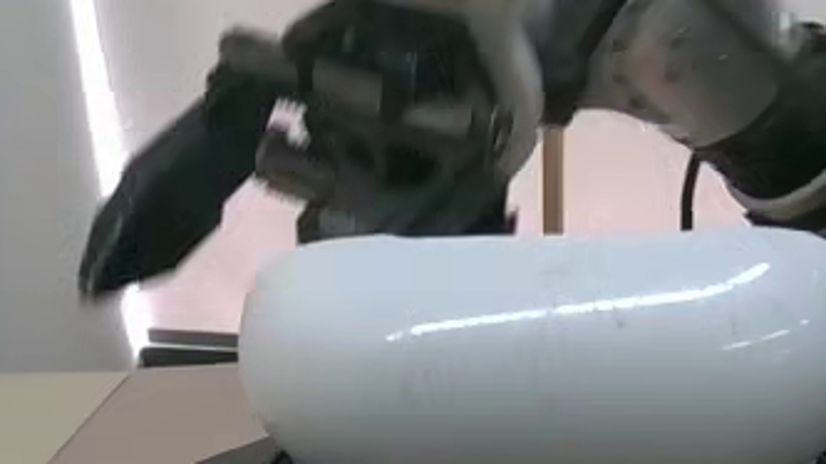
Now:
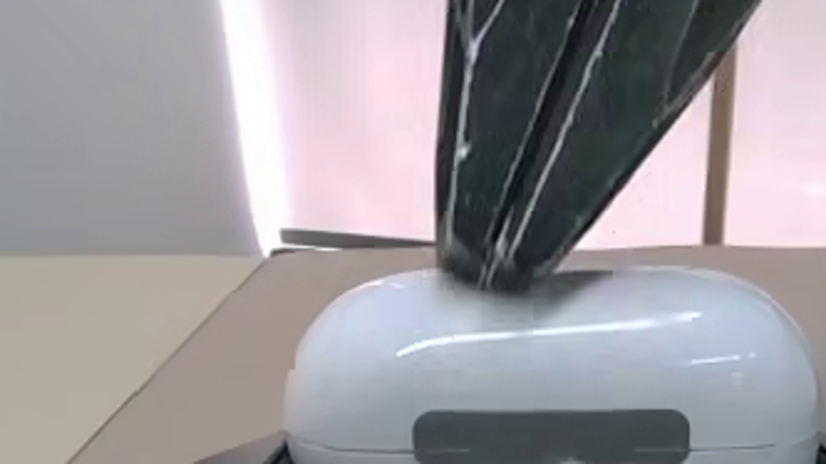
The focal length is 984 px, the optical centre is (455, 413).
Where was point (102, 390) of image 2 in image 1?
out of view
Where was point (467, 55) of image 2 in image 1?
moved
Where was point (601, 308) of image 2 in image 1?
moved
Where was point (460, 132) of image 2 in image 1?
moved
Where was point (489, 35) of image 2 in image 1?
moved
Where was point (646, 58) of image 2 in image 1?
moved
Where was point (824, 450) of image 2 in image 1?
on the gripper
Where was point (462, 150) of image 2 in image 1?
moved
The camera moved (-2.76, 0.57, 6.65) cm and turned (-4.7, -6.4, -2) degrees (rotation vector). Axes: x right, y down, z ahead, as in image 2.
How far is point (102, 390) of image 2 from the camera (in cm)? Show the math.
Match in image 1: out of view, so can't triangulate
Estimated depth ~ 50.9 cm
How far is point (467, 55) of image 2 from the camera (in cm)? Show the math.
Match in image 1: it moved, so can't triangulate
Estimated depth ~ 8.8 cm
